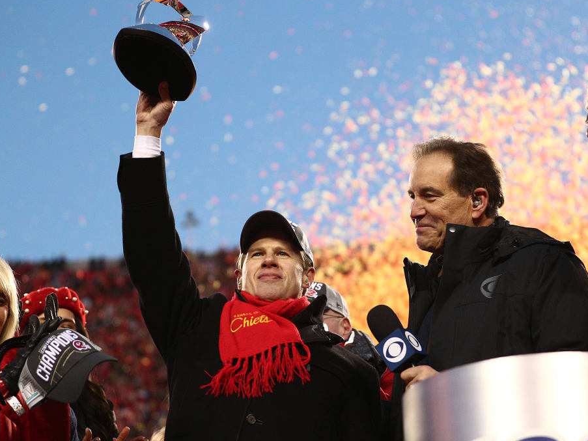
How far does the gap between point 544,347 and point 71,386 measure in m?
1.63

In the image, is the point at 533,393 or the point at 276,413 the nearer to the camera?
the point at 533,393

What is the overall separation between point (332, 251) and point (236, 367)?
762 inches

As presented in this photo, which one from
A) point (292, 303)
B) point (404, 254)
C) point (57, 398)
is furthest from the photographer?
point (404, 254)

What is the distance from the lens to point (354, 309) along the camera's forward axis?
19.7m

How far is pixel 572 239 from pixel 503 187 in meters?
14.7

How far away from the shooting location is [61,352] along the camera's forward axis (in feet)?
9.56

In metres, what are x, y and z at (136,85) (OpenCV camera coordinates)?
(-0.64, -0.55, 3.36)

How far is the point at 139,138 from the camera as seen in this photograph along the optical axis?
10.8 feet

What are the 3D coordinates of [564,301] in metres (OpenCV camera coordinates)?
(0.95, 0.29, 2.85)

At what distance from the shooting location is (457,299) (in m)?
3.03

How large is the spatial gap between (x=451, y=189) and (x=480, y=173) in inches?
6.1

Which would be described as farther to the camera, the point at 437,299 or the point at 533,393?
the point at 437,299

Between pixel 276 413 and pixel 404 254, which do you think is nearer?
pixel 276 413

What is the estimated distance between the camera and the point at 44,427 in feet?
10.7

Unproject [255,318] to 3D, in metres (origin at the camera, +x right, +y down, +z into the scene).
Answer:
(-0.15, 0.39, 3.28)

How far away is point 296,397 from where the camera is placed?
10.2 ft

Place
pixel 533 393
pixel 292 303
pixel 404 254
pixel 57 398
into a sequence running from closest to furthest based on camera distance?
pixel 533 393 → pixel 57 398 → pixel 292 303 → pixel 404 254

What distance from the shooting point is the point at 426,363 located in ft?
9.80

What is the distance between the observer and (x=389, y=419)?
10.9 ft

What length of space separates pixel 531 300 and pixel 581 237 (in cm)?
1523

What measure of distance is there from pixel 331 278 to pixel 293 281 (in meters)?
18.5

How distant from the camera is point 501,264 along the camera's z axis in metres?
3.06
